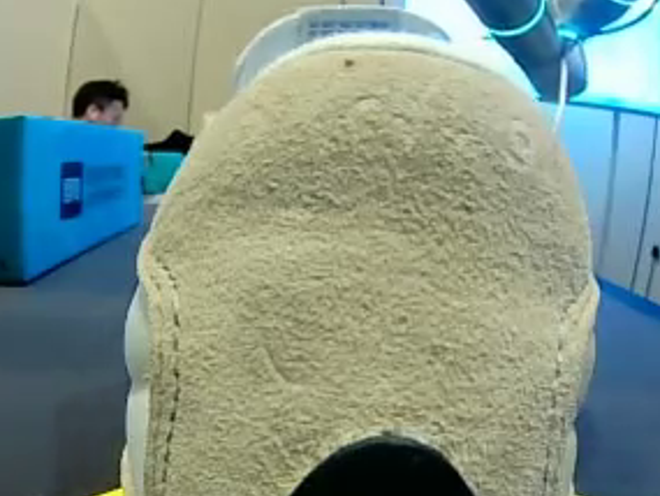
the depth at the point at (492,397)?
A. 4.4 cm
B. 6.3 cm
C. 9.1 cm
B
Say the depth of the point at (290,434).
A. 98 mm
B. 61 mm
B
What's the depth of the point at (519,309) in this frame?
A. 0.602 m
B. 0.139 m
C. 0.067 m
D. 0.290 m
C
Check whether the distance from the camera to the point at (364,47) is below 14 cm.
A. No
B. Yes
B
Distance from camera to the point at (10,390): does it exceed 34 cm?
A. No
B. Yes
A
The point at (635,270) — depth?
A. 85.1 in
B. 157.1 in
A
